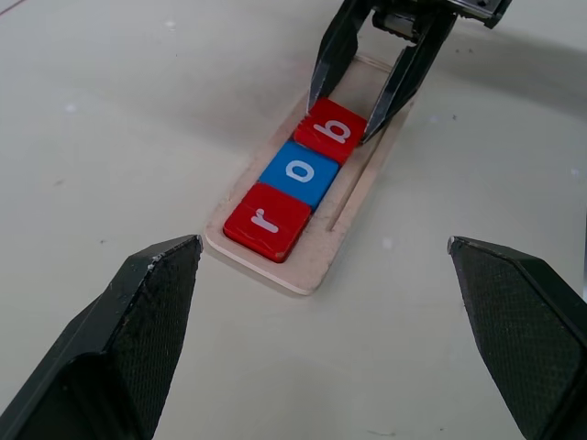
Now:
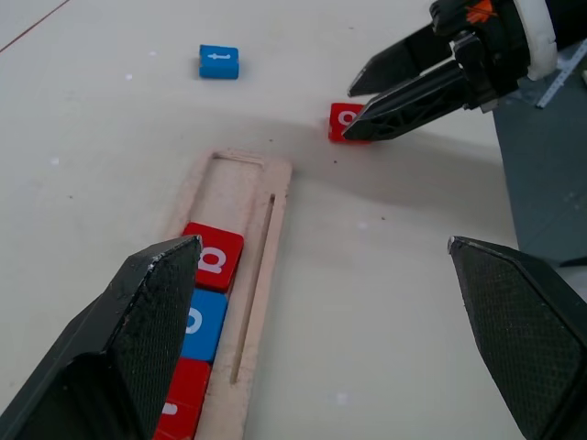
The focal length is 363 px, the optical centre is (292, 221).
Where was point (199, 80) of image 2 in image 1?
out of view
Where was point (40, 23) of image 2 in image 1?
out of view
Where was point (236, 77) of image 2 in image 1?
out of view
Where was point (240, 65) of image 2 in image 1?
out of view
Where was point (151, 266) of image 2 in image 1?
on the gripper
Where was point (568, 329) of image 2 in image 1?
on the gripper
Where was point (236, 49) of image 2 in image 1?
out of view
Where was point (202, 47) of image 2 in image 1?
out of view
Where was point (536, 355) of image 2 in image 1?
on the gripper
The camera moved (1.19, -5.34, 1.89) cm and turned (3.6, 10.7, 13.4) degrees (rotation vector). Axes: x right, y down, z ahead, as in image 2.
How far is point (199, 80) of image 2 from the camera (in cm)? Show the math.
Match in image 1: out of view, so can't triangulate
Estimated depth ≈ 27.2 cm
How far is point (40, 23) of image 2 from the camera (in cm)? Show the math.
Match in image 1: out of view, so can't triangulate
Estimated depth ≈ 28.9 cm
